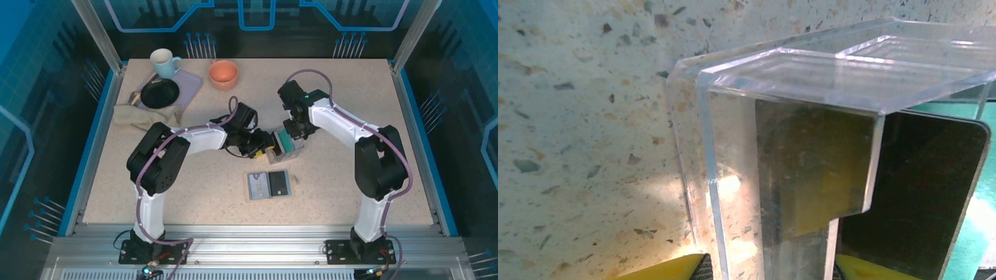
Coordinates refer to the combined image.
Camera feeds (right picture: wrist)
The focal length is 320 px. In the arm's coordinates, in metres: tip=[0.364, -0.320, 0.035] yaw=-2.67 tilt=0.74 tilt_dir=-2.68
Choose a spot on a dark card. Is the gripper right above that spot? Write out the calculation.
Dark card: pixel (928, 194)
Spot straight below the gripper: (724, 232)
Error right in the image ≈ 0.036 m
Error up in the image ≈ 0.023 m
Image right, in the arm's axes = (cos(yaw), sin(yaw)) = (cos(-2.67), sin(-2.67)) = (-0.891, -0.454)
Image up, in the arm's axes = (-sin(yaw), cos(yaw)) = (0.454, -0.891)
Move = error right × image right + error up × image up = 0.036 × (-0.891, -0.454) + 0.023 × (0.454, -0.891) = (-0.022, -0.037) m
Goal = tip + move = (0.364, -0.320) + (-0.022, -0.037) = (0.342, -0.357) m
Length of the move = √((-0.022)² + (-0.037)²) = 0.043 m
Lined up (within 0.02 m)? 0.043 ≥ 0.02, so no
